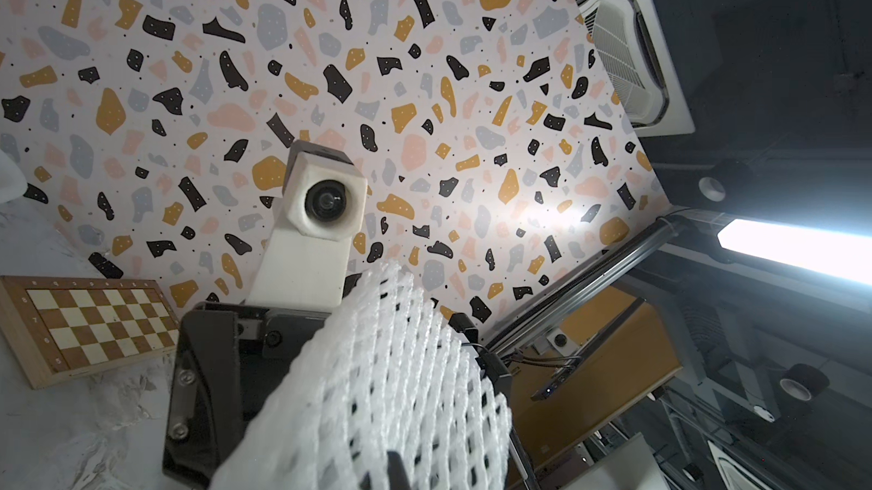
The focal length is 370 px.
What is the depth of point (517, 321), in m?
0.763
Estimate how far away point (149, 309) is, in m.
0.570
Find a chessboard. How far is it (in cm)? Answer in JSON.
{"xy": [80, 326], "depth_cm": 44.4}
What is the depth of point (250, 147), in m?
0.624
